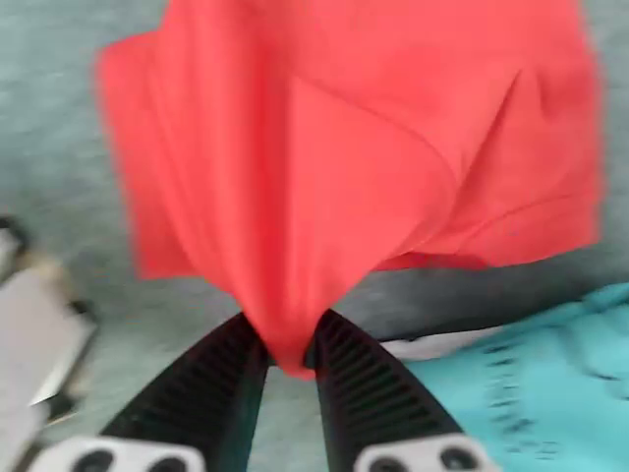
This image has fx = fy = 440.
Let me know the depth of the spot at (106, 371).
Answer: 252 millimeters
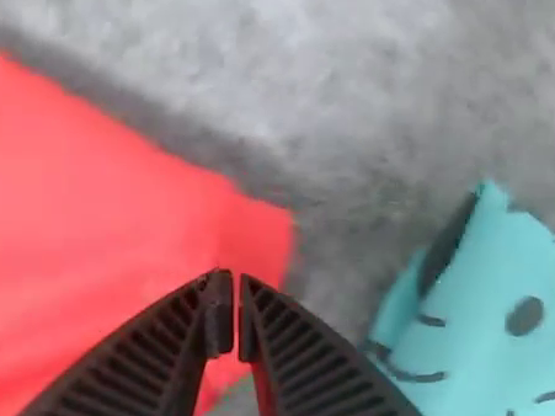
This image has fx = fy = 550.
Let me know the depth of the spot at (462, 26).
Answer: 155 millimeters
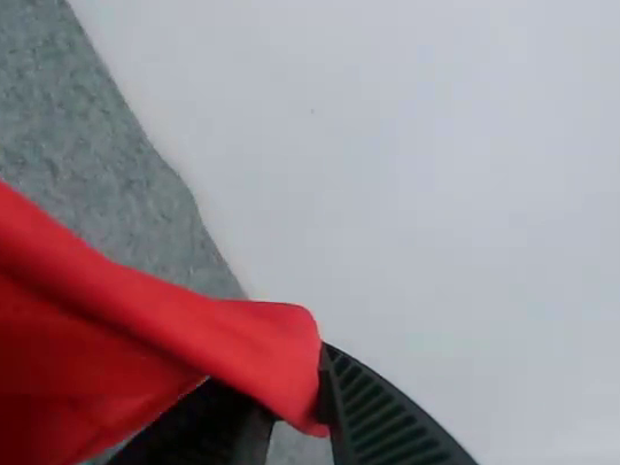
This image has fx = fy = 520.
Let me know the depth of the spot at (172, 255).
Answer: 397 millimeters
